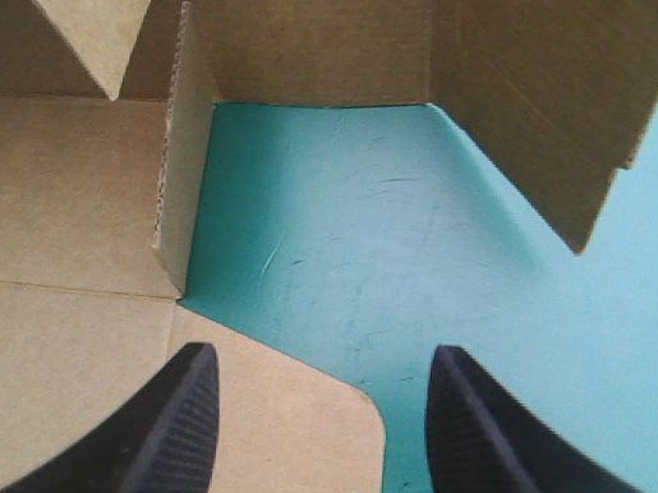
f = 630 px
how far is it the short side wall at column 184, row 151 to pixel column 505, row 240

14.0 centimetres

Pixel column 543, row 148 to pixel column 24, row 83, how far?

24.1 centimetres

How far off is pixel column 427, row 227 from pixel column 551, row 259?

5.2 centimetres

